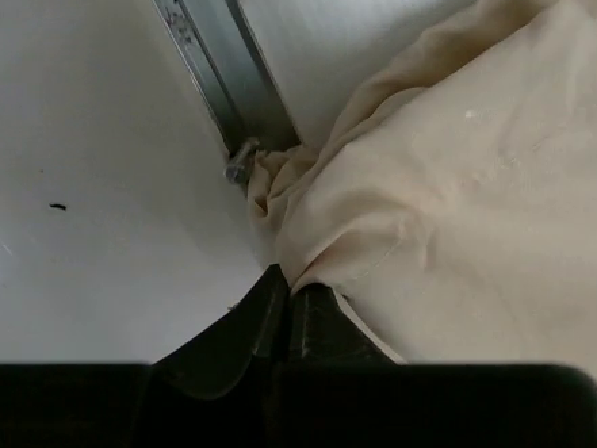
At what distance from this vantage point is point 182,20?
0.18m

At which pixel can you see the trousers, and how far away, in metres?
(543,160), 0.172 metres

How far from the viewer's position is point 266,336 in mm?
93

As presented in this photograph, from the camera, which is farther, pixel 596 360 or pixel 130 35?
pixel 596 360

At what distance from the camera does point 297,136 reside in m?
0.20

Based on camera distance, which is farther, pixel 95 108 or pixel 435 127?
pixel 95 108

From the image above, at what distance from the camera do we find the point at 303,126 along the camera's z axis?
7.63 inches

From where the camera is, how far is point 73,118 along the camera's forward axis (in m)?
0.19

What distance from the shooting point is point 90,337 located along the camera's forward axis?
0.24 m

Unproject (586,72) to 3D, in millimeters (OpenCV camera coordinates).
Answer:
(90, -47, 162)

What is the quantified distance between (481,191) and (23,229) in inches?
6.90

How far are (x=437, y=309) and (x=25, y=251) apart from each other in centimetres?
16.5

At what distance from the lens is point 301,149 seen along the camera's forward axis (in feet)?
0.64

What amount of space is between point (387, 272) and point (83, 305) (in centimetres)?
14.1

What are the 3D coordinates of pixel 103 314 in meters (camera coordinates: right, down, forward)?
(-0.085, 0.040, 0.236)

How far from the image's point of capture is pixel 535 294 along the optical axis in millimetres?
195

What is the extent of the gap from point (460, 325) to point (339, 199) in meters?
0.07

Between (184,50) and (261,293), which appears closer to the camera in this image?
(261,293)
